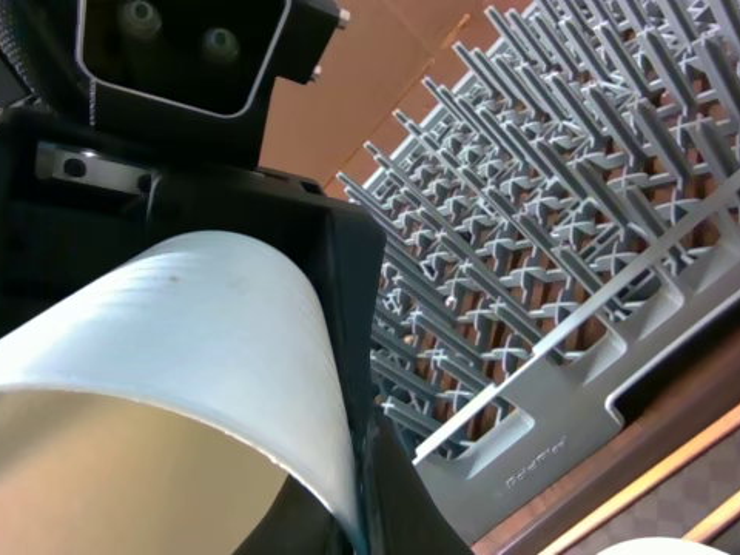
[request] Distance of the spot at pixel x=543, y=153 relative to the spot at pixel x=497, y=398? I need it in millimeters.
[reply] 253 mm
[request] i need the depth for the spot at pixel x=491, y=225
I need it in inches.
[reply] 19.9 in
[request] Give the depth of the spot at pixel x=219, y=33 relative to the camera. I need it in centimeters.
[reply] 12.2 cm
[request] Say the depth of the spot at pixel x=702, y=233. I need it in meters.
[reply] 0.271 m
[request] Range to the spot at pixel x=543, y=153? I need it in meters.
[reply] 0.455 m
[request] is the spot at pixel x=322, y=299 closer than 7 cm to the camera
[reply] No
